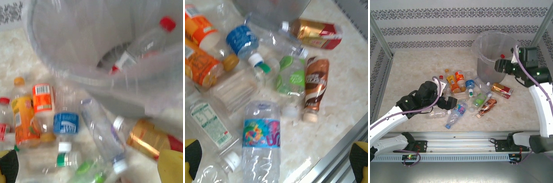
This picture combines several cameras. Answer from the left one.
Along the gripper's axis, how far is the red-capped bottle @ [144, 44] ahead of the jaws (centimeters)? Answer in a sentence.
The along-axis distance from the fingertips to the red-capped bottle @ [144, 44] works out to 31.8 cm.
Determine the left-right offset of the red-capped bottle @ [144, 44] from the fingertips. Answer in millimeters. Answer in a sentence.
The lateral shift required before the jaws line up with the red-capped bottle @ [144, 44] is 127 mm right.
